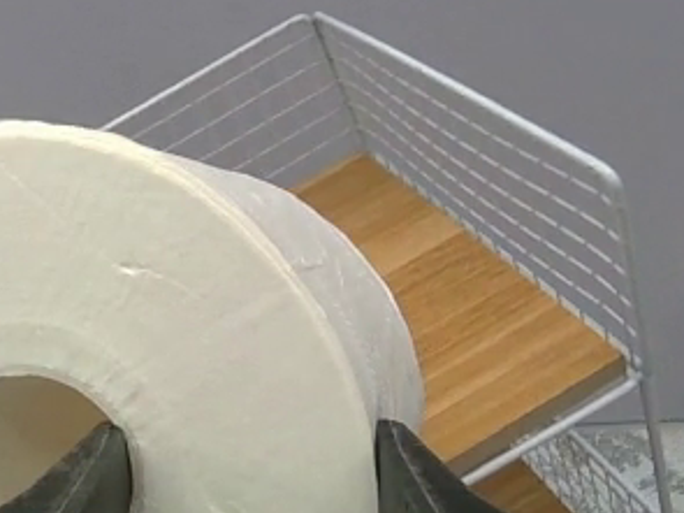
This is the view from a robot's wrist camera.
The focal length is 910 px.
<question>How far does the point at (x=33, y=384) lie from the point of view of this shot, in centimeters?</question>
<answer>That's 14.2cm.</answer>
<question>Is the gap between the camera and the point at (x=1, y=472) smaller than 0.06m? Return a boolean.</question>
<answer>False</answer>
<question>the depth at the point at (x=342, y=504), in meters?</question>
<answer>Close to 0.133m.</answer>
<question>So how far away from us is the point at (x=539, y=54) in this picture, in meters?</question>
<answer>0.606m from the camera.</answer>
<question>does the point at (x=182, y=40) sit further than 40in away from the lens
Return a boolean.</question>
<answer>False</answer>
